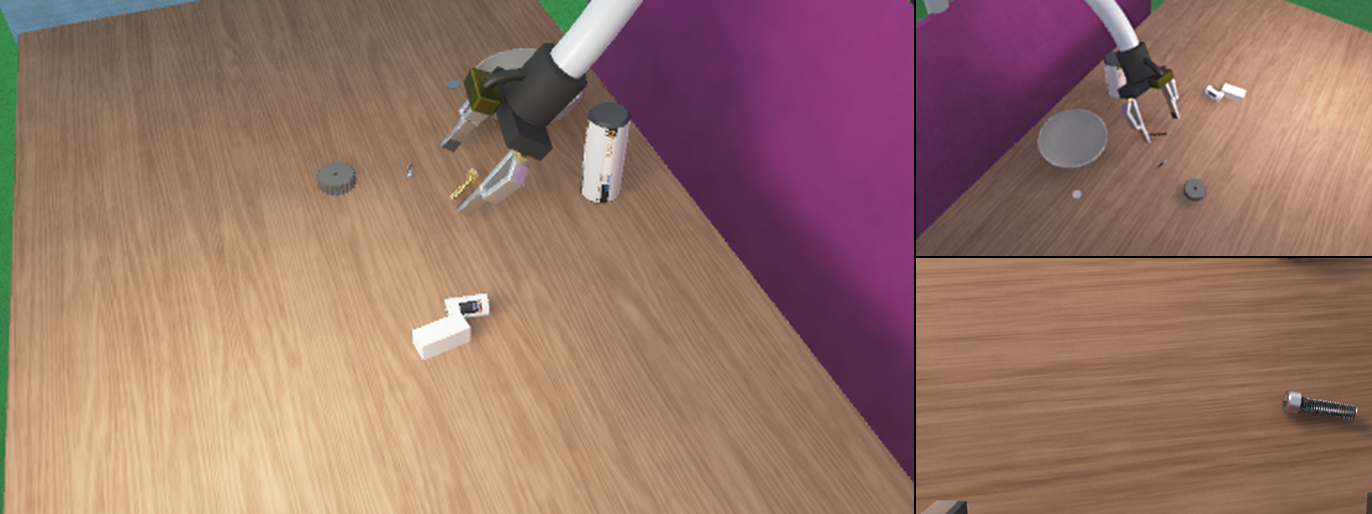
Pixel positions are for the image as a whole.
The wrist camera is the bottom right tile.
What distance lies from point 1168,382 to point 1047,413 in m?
0.048

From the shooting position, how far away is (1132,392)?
0.192m

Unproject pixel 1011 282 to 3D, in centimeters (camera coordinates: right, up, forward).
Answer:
(-5.5, 4.3, 21.0)

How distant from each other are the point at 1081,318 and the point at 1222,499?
9.1 cm

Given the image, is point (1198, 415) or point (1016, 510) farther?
point (1198, 415)

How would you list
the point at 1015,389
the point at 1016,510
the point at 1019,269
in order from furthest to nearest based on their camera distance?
the point at 1019,269, the point at 1015,389, the point at 1016,510

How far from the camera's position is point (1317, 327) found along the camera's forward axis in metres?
0.215

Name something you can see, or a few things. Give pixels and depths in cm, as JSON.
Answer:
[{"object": "bolt", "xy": [1316, 405], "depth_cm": 18.9}]

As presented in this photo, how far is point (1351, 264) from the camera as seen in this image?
0.233m

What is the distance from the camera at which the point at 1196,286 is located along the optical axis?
0.716 ft

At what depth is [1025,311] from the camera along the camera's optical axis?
0.204 metres

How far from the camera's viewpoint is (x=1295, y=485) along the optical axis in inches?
7.13

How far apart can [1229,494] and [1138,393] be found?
0.165 feet

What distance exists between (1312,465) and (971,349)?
136mm

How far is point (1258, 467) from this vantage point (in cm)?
18.3

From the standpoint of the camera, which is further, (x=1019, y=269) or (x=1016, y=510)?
(x=1019, y=269)

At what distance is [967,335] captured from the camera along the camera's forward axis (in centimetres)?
19.6

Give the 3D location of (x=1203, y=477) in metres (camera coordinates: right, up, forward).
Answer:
(0.021, -0.033, 0.179)
